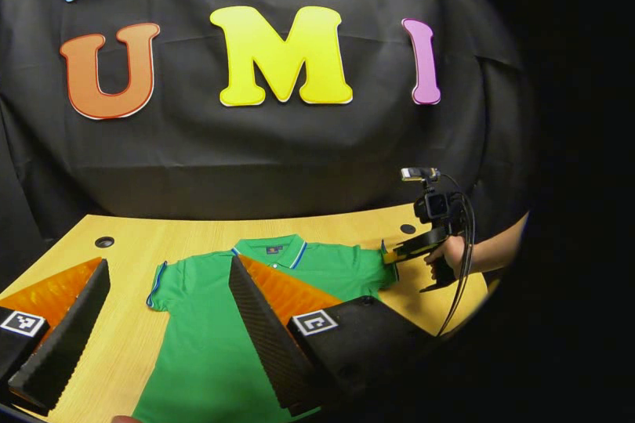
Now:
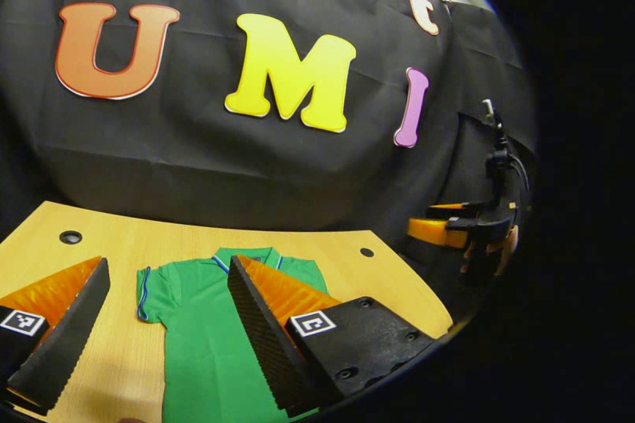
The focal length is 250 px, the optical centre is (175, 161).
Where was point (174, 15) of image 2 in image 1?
[154, 29]
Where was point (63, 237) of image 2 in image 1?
[98, 243]
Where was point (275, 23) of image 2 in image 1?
[247, 11]
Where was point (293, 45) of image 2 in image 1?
[271, 26]
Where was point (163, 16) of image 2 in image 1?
[145, 32]
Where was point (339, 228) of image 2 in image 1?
[377, 205]
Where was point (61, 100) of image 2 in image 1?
[81, 126]
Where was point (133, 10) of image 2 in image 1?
[119, 34]
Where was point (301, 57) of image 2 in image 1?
[283, 37]
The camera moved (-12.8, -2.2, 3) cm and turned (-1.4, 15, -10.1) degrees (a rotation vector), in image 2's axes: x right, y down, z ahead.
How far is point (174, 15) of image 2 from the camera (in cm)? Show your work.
Match in image 1: (154, 29)
Lens distortion: too large to triangulate
Depth by eye ≈ 50.3 cm
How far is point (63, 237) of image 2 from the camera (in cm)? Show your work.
Match in image 1: (98, 243)
Lens distortion: too large to triangulate
Depth by eye ≈ 49.5 cm
